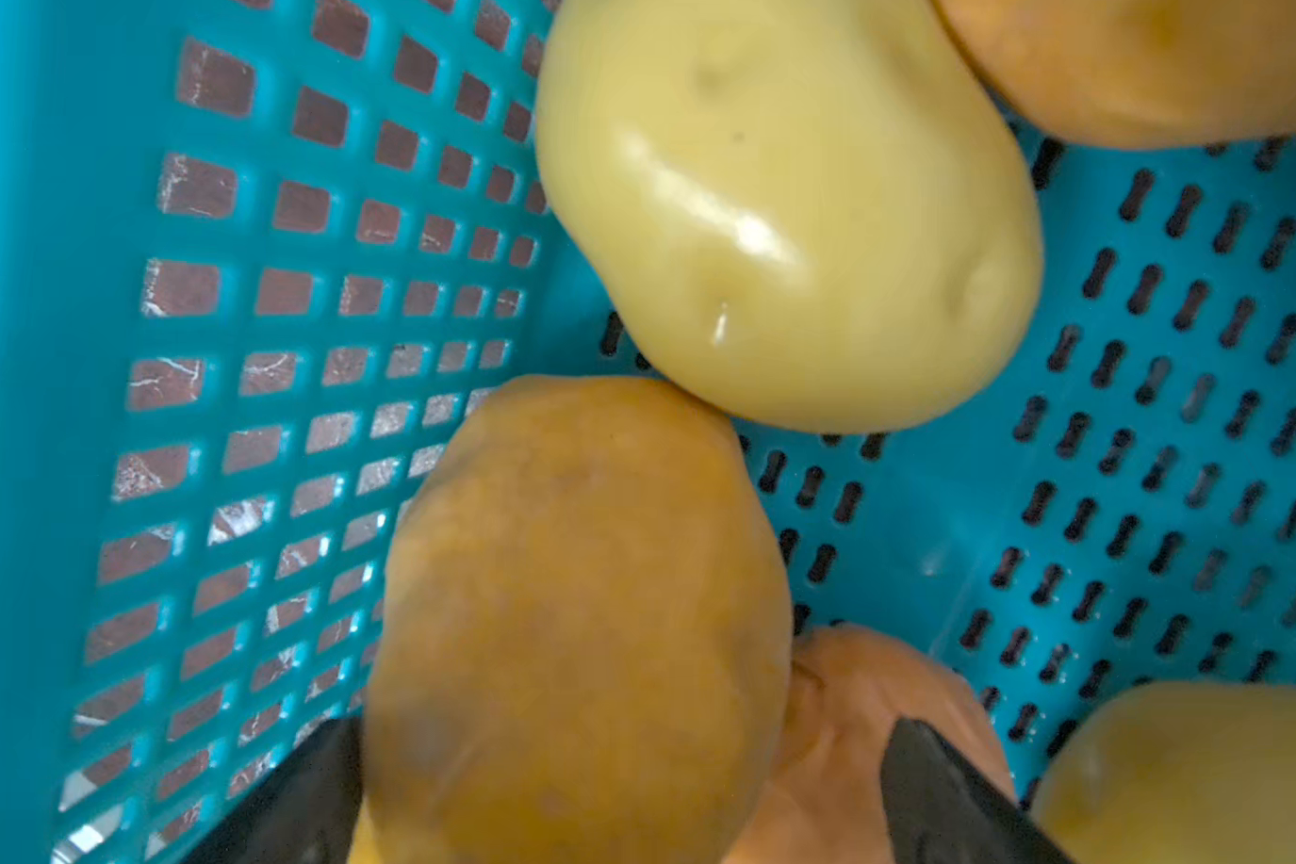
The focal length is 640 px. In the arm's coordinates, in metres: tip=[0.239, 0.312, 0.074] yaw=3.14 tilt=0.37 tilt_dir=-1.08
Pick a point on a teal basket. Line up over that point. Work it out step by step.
Teal basket: pixel (215, 255)
Spot straight below the gripper: (622, 746)
Gap right in the picture ≈ -0.044 m
Gap up in the picture ≈ 0.066 m
Picture right, in the arm's axes = (cos(yaw), sin(yaw)) = (cos(3.14), sin(3.14)) = (-1.000, 0.002)
Picture up, in the arm's axes = (-sin(yaw), cos(yaw)) = (-0.002, -1.000)
Move = gap right * picture right + gap up * picture up = -0.044 * (-1.000, 0.002) + 0.066 * (-0.002, -1.000) = (0.044, -0.066) m
Target = tip + move = (0.239, 0.312) + (0.044, -0.066) = (0.283, 0.246) m
Length of the move = sqrt(0.044^2 + (-0.066)^2) = 0.079 m
Lined up before the move (within 0.02 m)? 0.079 >= 0.02, so no
